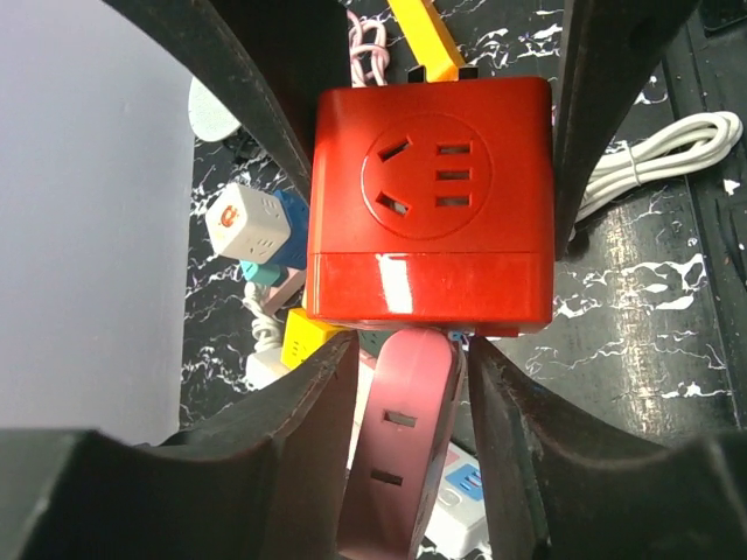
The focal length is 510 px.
Determine how far the end effector tips are from the slim pink bar @ (407, 420). Report lengths in inches. Tell me briefly. Answer: Right now, the slim pink bar @ (407, 420) is 1.6 in from the gripper tips.
